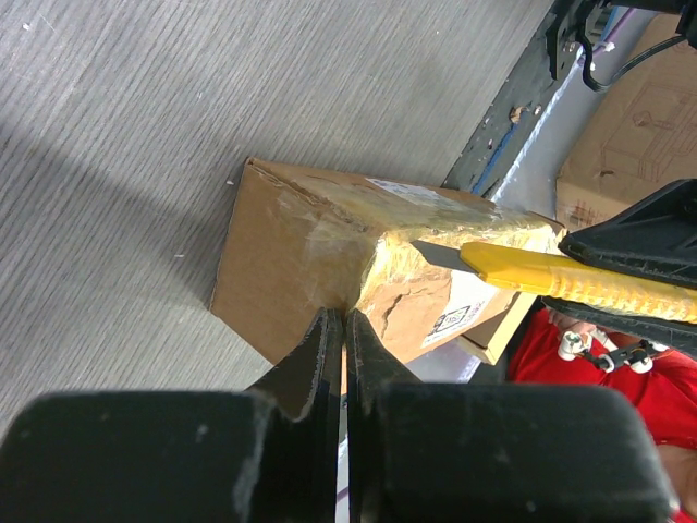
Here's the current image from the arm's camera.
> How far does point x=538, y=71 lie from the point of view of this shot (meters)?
0.36 m.
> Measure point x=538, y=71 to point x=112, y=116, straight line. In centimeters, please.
35 cm.
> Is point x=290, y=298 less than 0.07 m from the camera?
No.
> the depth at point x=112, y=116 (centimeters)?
12 cm.
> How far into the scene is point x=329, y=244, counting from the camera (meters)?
0.14 m.
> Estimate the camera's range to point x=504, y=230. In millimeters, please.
204 mm.
